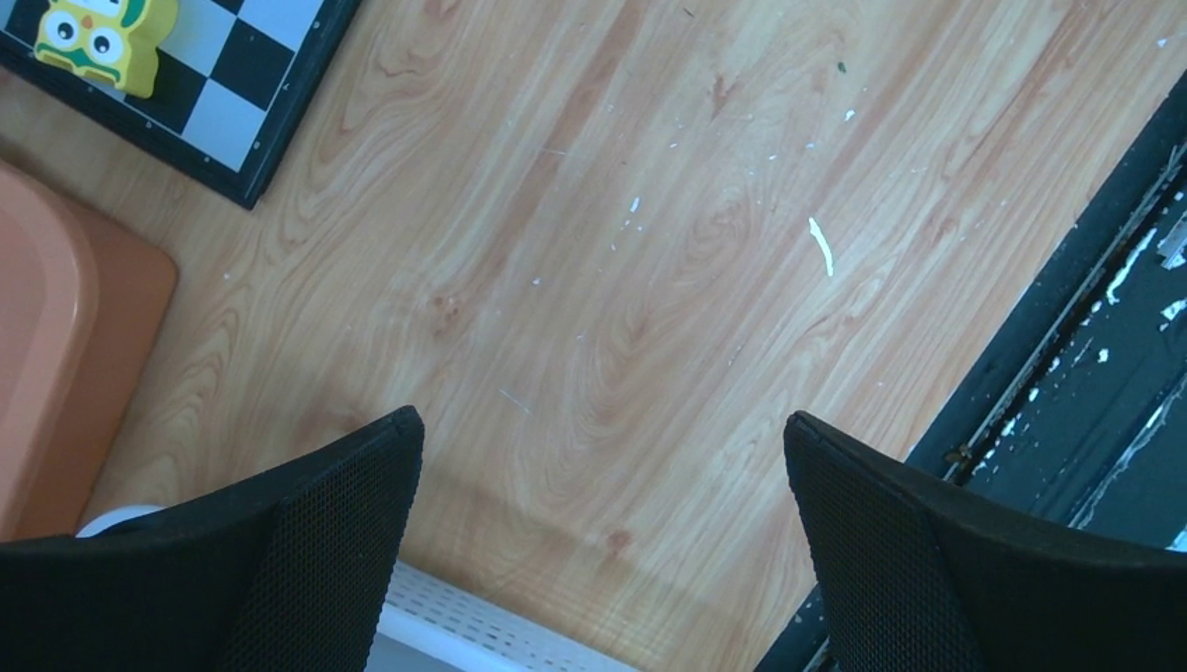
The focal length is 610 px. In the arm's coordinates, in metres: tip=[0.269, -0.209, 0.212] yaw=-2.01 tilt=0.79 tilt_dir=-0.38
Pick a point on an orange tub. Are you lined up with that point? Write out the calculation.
Orange tub: at (88, 280)
Spot straight below the gripper: (626, 345)
Error right in the picture: about -0.224 m
Error up in the picture: about 0.032 m
Picture right, in the arm's axes = (cos(yaw), sin(yaw)) = (cos(-2.01), sin(-2.01)) = (-0.425, -0.905)
Picture up, in the arm's axes = (-sin(yaw), cos(yaw)) = (0.905, -0.425)
Move = error right * picture right + error up * picture up = -0.224 * (-0.425, -0.905) + 0.032 * (0.905, -0.425) = (0.124, 0.189) m
Target = tip + move = (0.269, -0.209) + (0.124, 0.189) = (0.393, -0.020) m
Distance to move = sqrt(0.124^2 + 0.189^2) = 0.226 m
Lined up (within 0.02 m)? 0.226 >= 0.02, so no
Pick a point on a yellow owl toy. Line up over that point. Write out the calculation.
Yellow owl toy: at (101, 35)
Spot straight below the gripper: (626, 345)
Error right in the picture: about -0.265 m
Error up in the picture: about 0.154 m
Picture right, in the arm's axes = (cos(yaw), sin(yaw)) = (cos(-2.01), sin(-2.01)) = (-0.425, -0.905)
Picture up, in the arm's axes = (-sin(yaw), cos(yaw)) = (0.905, -0.425)
Move = error right * picture right + error up * picture up = -0.265 * (-0.425, -0.905) + 0.154 * (0.905, -0.425) = (0.252, 0.174) m
Target = tip + move = (0.269, -0.209) + (0.252, 0.174) = (0.521, -0.035) m
Distance to move = sqrt(0.252^2 + 0.174^2) = 0.306 m
Lined up before the move (within 0.02 m)? 0.306 >= 0.02, so no
